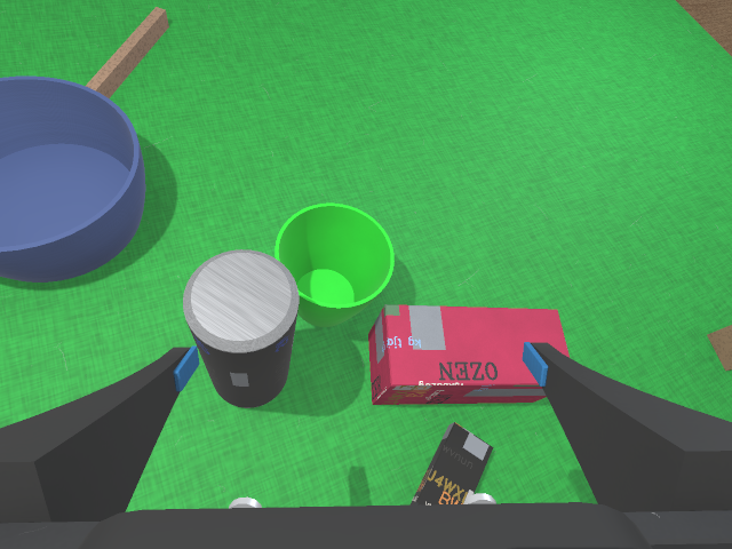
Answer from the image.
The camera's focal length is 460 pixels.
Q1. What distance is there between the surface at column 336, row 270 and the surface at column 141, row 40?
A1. ~29.5 centimetres.

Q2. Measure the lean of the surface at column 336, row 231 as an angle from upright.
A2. ~10°.

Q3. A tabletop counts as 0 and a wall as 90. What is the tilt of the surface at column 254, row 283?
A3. ~0°.

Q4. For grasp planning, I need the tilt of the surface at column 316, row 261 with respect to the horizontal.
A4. ~75°.

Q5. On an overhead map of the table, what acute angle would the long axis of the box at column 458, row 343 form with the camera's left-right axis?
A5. ~3°.

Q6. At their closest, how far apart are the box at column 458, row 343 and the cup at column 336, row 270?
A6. ~0.7 centimetres.

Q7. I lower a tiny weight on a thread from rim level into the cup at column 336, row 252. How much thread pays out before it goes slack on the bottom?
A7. ~6.9 centimetres.

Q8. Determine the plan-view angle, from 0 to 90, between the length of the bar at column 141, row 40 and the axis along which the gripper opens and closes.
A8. ~73°.

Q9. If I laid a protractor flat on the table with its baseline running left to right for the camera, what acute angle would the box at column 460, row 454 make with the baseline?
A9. ~59°.

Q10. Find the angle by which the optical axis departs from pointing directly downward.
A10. ~29°.

